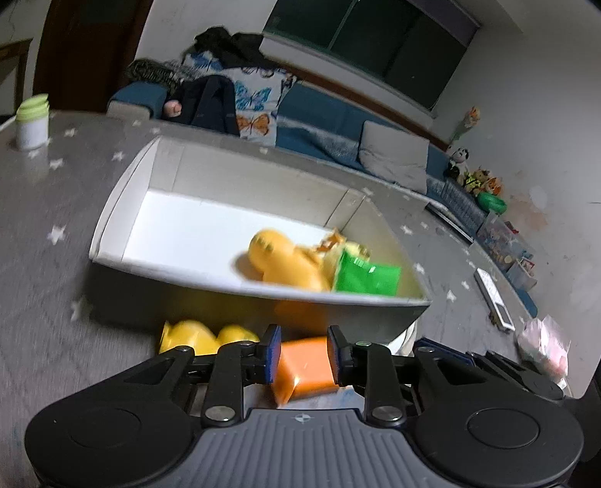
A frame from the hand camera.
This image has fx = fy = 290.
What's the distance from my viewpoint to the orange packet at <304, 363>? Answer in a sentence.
Looking through the camera, the orange packet at <304, 363> is about 202 millimeters away.
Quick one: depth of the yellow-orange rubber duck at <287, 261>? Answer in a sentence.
Along the camera's viewing axis, the yellow-orange rubber duck at <287, 261> is 247 millimeters out.
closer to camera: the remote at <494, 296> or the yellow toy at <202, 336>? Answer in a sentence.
Out of the remote at <494, 296> and the yellow toy at <202, 336>, closest to the camera is the yellow toy.
